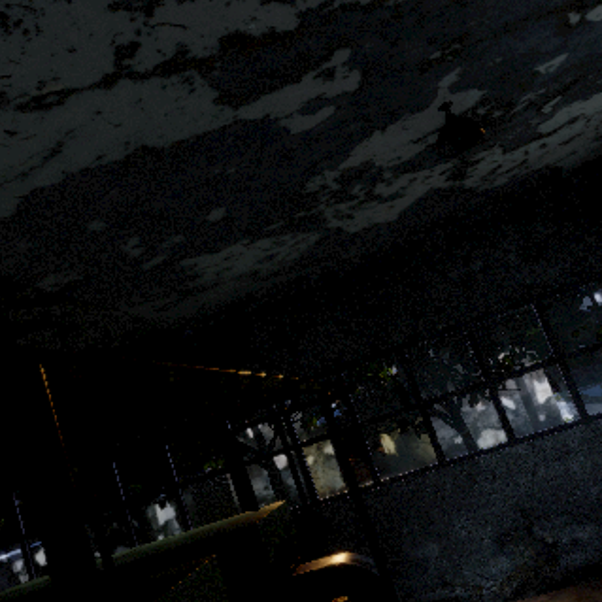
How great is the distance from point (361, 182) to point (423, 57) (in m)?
2.51

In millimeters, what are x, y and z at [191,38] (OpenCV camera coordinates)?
(-791, -1842, 4385)

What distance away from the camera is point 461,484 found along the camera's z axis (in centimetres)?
1130

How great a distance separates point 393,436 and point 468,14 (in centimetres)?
3021

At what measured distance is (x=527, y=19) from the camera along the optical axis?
5825mm

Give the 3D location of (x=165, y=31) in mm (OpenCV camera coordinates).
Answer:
(-941, -1825, 4213)

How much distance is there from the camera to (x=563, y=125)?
29.1ft

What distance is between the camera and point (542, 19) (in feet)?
19.4

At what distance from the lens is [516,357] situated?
51.8ft

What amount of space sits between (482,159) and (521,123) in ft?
2.87

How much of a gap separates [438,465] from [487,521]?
1.31 m

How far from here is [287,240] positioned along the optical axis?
371 inches

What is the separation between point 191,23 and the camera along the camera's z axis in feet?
13.9

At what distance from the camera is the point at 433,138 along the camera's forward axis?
766 cm

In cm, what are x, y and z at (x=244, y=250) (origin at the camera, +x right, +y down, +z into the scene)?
(-88, -74, 913)

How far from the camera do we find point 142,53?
4338 millimetres
